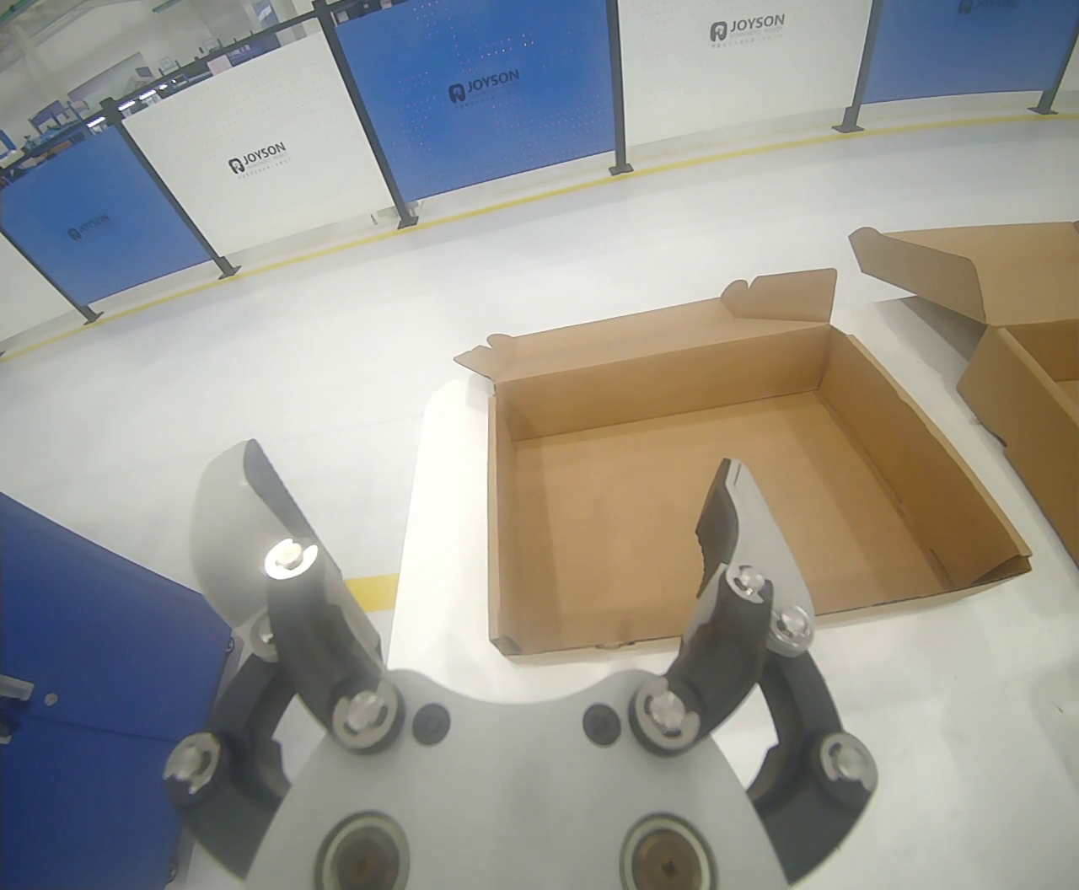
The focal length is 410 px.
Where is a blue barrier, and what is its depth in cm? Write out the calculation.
Position in the image: (474, 91)
Edge pixels: (368, 111), (609, 51)
Apparent span = √((609 − 368)² + (111 − 51)²) = 248 px
Real span ≈ 143.8 cm
Depth = focal length × real span ÷ apparent span = 410 × 143.8 ÷ 248 = 237.7 cm
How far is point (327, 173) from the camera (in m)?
2.553
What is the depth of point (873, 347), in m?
0.401
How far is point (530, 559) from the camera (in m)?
0.335
